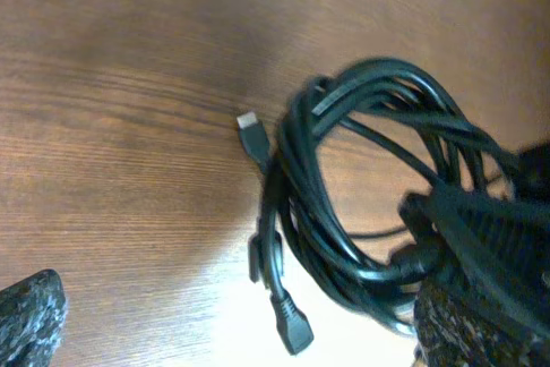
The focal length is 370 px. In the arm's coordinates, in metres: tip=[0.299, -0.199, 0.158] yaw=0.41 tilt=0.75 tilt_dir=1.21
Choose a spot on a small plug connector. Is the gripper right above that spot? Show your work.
Small plug connector: pixel (293, 325)
Spot straight below the gripper: (101, 225)
Error right in the image ≈ 0.065 m
Error up in the image ≈ -0.039 m
Image right, in the arm's axes = (cos(yaw), sin(yaw)) = (cos(0.41), sin(0.41)) = (0.917, 0.399)
Image up, in the arm's axes = (-sin(yaw), cos(yaw)) = (-0.399, 0.917)
Move = error right · image right + error up · image up = 0.065 · (0.917, 0.399) + (-0.039) · (-0.399, 0.917) = (0.075, -0.010) m
Target = tip + move = (0.299, -0.199) + (0.075, -0.010) = (0.374, -0.209) m
Distance to move = √(0.075² + (-0.010)²) = 0.076 m
Lined up (within 0.02 m)? 0.076 ≥ 0.02, so no
